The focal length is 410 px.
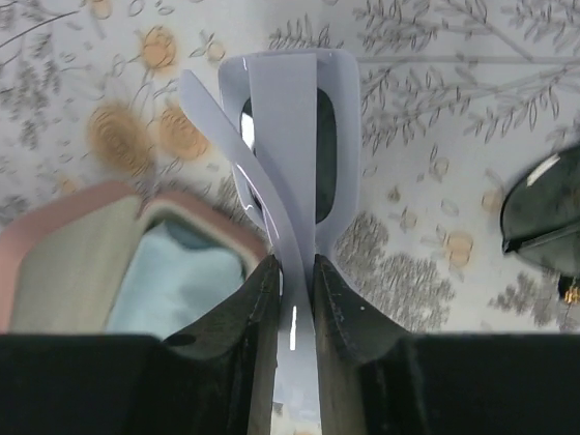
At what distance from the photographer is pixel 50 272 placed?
0.178 m

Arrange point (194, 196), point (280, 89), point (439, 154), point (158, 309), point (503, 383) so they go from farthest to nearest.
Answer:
point (158, 309)
point (194, 196)
point (439, 154)
point (280, 89)
point (503, 383)

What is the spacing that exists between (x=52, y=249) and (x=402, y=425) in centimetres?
16.7

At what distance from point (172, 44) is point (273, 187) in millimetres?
103

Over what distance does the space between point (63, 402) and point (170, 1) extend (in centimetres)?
18.6

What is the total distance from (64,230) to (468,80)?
0.169 m

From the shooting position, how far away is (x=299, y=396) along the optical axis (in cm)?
15.7

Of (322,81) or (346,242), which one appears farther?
(346,242)

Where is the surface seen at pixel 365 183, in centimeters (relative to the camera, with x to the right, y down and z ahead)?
(3.4, -1.5, 18.4)

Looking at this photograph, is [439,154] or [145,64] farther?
[145,64]

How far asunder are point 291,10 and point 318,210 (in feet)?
0.282

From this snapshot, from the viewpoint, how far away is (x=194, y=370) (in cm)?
4.2

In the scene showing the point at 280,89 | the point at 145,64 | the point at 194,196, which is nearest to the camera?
the point at 280,89

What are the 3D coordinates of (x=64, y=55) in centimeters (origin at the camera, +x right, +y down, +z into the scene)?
(-11.3, -8.2, 20.4)

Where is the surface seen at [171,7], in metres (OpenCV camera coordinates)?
(-0.052, -0.092, 0.178)

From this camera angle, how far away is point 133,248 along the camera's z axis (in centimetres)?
23.9

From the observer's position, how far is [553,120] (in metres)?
0.151

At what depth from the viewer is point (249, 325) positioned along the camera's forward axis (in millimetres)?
84

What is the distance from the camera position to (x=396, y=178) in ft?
0.587

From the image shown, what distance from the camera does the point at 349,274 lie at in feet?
0.677

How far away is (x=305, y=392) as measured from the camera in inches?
6.11

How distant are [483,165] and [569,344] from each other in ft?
0.488
